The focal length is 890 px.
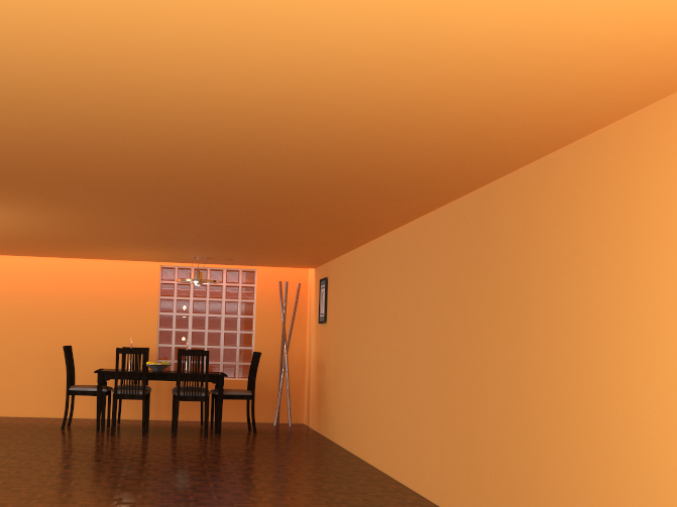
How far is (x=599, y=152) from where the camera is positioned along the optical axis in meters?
3.40

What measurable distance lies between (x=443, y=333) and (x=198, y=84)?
266 cm

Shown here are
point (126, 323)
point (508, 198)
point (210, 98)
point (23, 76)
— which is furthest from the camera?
point (126, 323)

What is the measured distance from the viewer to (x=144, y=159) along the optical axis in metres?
4.11

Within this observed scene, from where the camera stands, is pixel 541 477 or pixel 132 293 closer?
pixel 541 477

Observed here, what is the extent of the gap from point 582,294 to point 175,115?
1.68 meters

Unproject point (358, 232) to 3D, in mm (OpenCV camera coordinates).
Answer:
(143, -152, 6548)

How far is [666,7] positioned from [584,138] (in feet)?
4.33

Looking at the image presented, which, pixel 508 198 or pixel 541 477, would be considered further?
pixel 508 198

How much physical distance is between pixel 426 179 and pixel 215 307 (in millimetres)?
5829

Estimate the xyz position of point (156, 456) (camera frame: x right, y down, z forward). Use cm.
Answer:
(-138, 154, 667)

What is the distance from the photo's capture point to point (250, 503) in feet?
15.9

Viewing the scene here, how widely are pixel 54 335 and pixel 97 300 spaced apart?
23.2 inches

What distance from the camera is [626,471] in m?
3.07

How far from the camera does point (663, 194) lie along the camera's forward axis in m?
2.96

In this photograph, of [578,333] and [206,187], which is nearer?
[578,333]

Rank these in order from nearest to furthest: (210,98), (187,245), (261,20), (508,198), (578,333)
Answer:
(261,20) → (210,98) → (578,333) → (508,198) → (187,245)

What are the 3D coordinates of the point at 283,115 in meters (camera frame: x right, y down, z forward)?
(-0.20, -0.50, 3.28)

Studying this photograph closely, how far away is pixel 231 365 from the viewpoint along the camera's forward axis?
9.89 meters

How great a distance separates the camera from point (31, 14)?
230cm

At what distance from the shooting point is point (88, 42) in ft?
8.23

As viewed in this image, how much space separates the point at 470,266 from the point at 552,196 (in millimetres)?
1014

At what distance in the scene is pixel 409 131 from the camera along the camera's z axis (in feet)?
11.4
